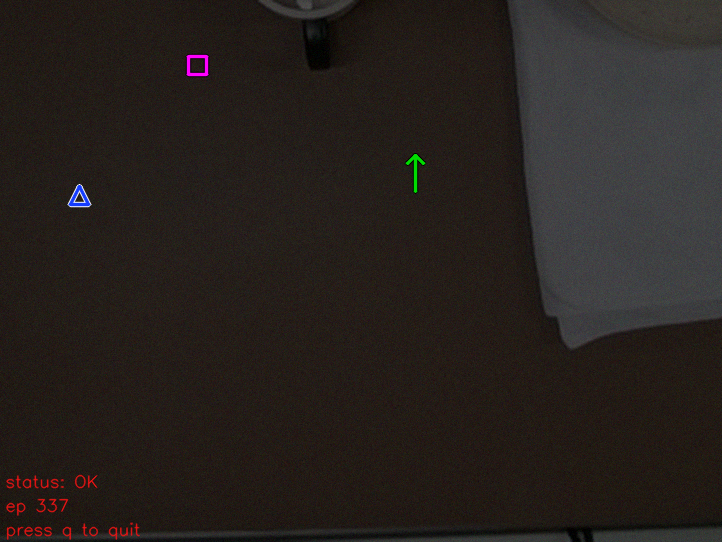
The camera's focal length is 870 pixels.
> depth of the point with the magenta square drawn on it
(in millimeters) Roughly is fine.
around 621 mm
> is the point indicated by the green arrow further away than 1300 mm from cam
no
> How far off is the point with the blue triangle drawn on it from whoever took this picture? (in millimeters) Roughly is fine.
around 636 mm
